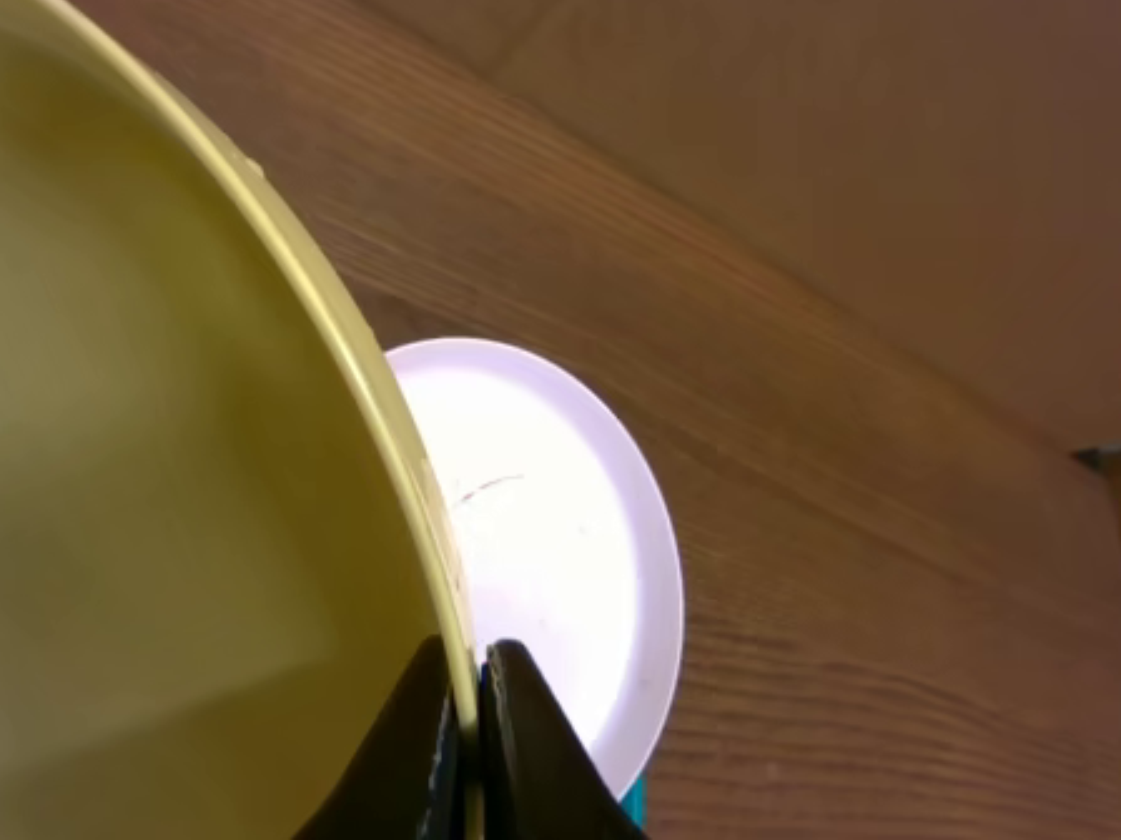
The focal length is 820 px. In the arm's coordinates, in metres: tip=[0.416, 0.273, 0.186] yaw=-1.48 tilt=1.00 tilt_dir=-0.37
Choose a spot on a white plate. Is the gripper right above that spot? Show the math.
White plate: at (552, 492)
Where the gripper would land: (106, 720)
Error right in the picture ≈ 0.151 m
Error up in the picture ≈ 0.090 m
Picture right, in the arm's axes = (cos(yaw), sin(yaw)) = (cos(-1.48), sin(-1.48)) = (0.091, -0.996)
Picture up, in the arm's axes = (-sin(yaw), cos(yaw)) = (0.996, 0.091)
Move = error right * picture right + error up * picture up = 0.151 * (0.091, -0.996) + 0.090 * (0.996, 0.091) = (0.103, -0.142) m
Goal = tip + move = (0.416, 0.273) + (0.103, -0.142) = (0.519, 0.131) m
Distance to move = sqrt(0.103^2 + (-0.142)^2) = 0.175 m
Lined up (within 0.02 m)? 0.175 >= 0.02, so no
